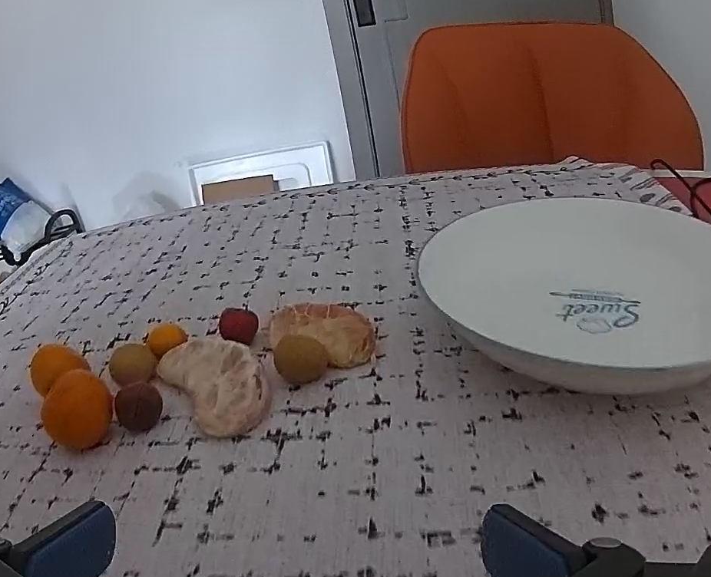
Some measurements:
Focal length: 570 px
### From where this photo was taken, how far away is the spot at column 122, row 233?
610 mm

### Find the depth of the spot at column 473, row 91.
803 mm

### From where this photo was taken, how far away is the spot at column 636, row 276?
337 mm

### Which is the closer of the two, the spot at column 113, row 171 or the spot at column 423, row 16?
The spot at column 423, row 16

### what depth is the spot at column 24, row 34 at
1649 mm

